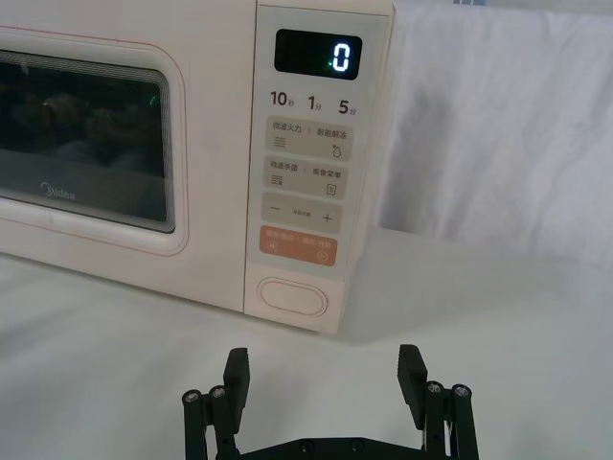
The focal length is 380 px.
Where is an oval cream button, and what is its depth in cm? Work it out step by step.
Location: (294, 296)
Edge pixels: (258, 289), (327, 305)
Apparent size = sqrt((327 - 258)^2 + (305 - 289)^2) = 71 px
Real size ≈ 5.7 cm
Distance from the camera = focal length * real size / apparent size = 380 * 5.7 / 71 = 30.5 cm
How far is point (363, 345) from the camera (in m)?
0.324
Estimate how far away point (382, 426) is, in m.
0.254
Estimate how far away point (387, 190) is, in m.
0.624
